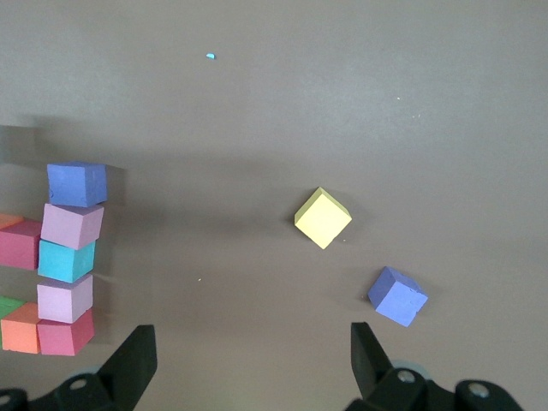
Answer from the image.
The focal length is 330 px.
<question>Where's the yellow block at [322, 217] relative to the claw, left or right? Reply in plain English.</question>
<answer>The yellow block at [322, 217] lies to the gripper's right.</answer>
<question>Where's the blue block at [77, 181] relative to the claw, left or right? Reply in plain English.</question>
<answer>The blue block at [77, 181] lies to the gripper's left.</answer>
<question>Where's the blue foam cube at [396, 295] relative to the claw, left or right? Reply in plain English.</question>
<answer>The blue foam cube at [396, 295] lies to the gripper's right.</answer>
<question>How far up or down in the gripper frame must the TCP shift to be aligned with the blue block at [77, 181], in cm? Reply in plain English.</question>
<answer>For the arm to point straight at the blue block at [77, 181], its up/down shift in the gripper's own frame is 5.8 cm up.</answer>
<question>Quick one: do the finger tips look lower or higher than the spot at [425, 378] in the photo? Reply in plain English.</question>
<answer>The finger tips are higher in the photo.</answer>
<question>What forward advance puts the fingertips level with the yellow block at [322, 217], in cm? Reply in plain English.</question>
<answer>Along where the gripper points, the separation between its tips and the yellow block at [322, 217] is 32.1 cm.</answer>
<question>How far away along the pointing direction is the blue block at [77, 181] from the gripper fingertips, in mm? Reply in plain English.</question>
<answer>Along the tool axis, the blue block at [77, 181] sits beyond the tool tip by 343 mm.</answer>
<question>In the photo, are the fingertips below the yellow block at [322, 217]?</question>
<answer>Yes.</answer>
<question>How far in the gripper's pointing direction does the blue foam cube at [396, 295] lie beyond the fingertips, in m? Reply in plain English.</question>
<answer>Looking down the gripper's axis, the fingertips are behind the blue foam cube at [396, 295] by 0.326 m.</answer>
